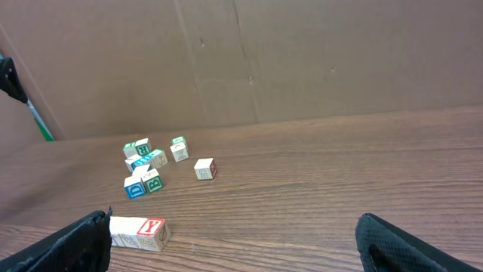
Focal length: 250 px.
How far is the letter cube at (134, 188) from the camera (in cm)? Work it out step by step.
Real span ≈ 4.0 cm
Edge pixels: (130, 177), (138, 197)
Span in pixels = √((138 − 130)² + (197 − 177)²) = 22 px
Distance from the camera = focal length × real span / span in pixels = 250 × 4.0 / 22 = 45.5 cm
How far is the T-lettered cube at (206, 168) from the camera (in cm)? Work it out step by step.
Real span ≈ 4.0 cm
Edge pixels: (195, 170), (216, 168)
Span in pixels = √((216 − 195)² + (170 − 168)²) = 21 px
Distance from the camera = focal length × real span / span in pixels = 250 × 4.0 / 21 = 47.6 cm
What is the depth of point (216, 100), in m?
0.659
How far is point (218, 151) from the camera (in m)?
0.561
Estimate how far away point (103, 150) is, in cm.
71.4
